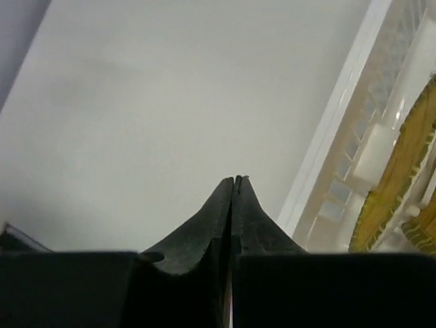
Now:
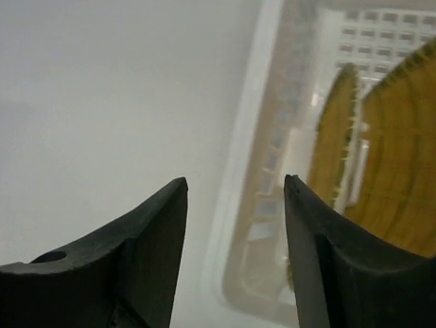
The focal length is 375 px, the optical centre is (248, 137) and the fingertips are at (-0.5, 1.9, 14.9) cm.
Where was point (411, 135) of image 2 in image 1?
out of view
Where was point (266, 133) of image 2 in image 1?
[352, 123]
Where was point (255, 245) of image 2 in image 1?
[322, 222]
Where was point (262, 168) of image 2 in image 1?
[344, 152]
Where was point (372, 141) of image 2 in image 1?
out of view
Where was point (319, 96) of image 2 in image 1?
[407, 101]
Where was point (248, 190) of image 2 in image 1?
[326, 170]
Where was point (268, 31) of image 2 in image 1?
[370, 33]
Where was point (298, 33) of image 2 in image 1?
[399, 39]
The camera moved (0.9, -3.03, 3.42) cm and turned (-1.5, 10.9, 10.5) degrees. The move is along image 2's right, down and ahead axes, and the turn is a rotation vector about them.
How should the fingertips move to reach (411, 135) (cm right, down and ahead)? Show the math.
Same point in image 1: out of view, so can't triangulate
Estimated depth ≈ 29.3 cm
Right of the camera = (x − centre x) × depth ÷ focal length = (411 − 248) × 29.3 ÷ 375 = 12.7 cm
Down from the camera = (y − centre y) × depth ÷ focal length = (135 − 137) × 29.3 ÷ 375 = -0.2 cm
Offset = (right, down, depth) − fingertips = (12.7, -0.2, 29.3) − (-0.5, 1.9, 14.9) = (13.2, -2.1, 14.4) cm
Between the fingers? no
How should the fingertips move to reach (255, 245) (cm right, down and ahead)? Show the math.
Same point in image 1: (322, 222)
Lens distortion: small
Corrected for the turn = (322, 222) rotated by (1.5, -10.9, -10.5) degrees = (263, 202)
Disparity in y = 202 − 245 = -43 px
Pixels from centre = 202 − 137 = 65 px
Depth = (focal length × move down − pixels from centre × move ahead) ÷ disparity = (375 × (-3.03) − 65 × 3.42) ÷ (-43) = (-1136.25 − 222.3) ÷ (-43) = -1358.55 ÷ (-43) = 31.6 cm
Right of the camera = (x − centre x) × depth ÷ focal length = (255 − 248) × 31.6 ÷ 375 = 0.6 cm
Down from the camera = (y − centre y) × depth ÷ focal length = (245 − 137) × 31.6 ÷ 375 = 9.1 cm
Offset = (right, down, depth) − fingertips = (0.6, 9.1, 31.6) − (-0.5, 1.9, 14.9) = (1.1, 7.2, 16.7) cm
Between the fingers? no
